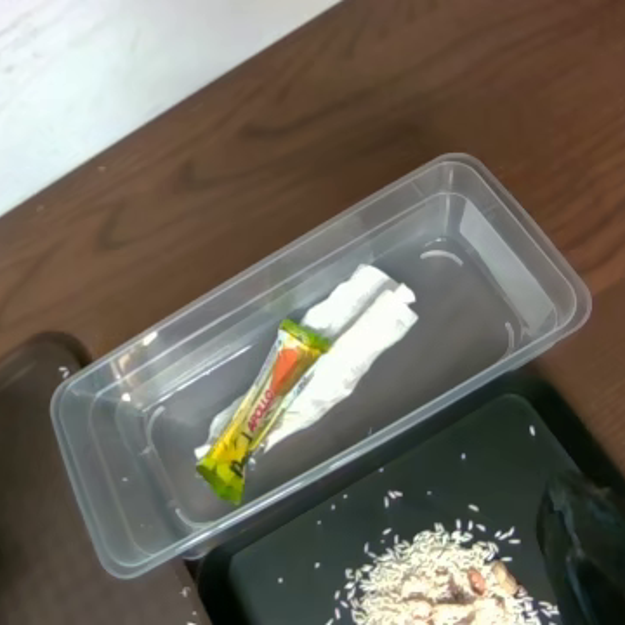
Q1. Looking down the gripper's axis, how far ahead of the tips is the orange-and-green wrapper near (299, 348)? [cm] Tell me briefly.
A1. About 30.2 cm along the axis.

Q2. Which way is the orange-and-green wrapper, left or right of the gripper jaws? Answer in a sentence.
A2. The answer is right.

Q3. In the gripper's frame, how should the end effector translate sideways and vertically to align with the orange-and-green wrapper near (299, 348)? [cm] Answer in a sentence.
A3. Move the gripper 3.2 cm right and 13.1 cm down.

